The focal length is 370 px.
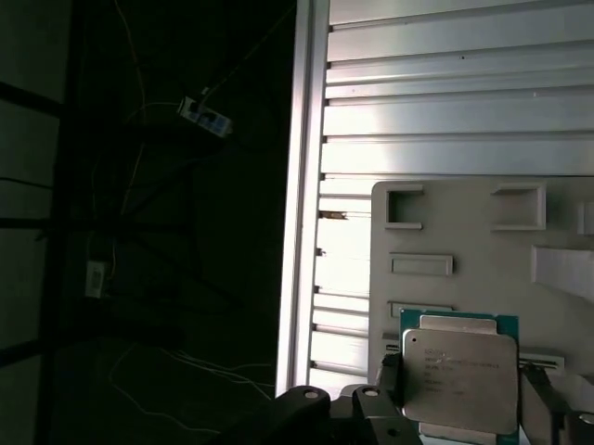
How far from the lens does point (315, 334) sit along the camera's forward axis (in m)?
0.363

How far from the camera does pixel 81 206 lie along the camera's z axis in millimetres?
1441

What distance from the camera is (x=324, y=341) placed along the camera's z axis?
0.361 m

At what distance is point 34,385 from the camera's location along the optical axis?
4.829 feet

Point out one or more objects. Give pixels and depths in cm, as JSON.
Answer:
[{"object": "chip", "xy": [458, 375], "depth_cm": 15.3}]

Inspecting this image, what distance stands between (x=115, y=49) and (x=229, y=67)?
505mm

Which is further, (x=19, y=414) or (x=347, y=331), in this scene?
(x=19, y=414)

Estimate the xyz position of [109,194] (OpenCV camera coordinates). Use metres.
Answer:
(-0.711, -0.136, 1.402)

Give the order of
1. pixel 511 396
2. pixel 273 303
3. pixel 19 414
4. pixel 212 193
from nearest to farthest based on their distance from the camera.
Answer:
pixel 511 396
pixel 273 303
pixel 212 193
pixel 19 414

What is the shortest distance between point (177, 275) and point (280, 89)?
0.731m

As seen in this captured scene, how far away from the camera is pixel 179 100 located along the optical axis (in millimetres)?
1317

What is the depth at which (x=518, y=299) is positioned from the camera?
0.316 metres

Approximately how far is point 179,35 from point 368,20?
1.196 meters

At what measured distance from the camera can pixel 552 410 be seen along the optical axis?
0.390 feet

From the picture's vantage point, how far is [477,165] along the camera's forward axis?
0.331 metres

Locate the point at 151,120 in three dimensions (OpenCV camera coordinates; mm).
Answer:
(-532, -402, 1355)

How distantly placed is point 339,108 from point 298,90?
46mm

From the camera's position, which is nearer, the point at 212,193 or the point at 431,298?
the point at 431,298
